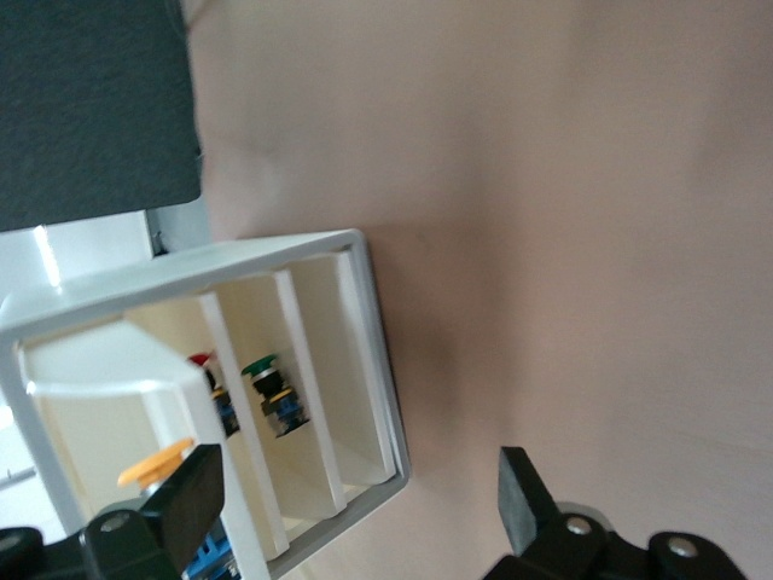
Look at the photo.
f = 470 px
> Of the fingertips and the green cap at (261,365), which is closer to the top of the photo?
the green cap at (261,365)
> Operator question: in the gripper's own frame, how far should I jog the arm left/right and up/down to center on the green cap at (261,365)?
119 millimetres to the left; 35 millimetres down
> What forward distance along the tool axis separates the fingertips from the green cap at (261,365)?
302 millimetres
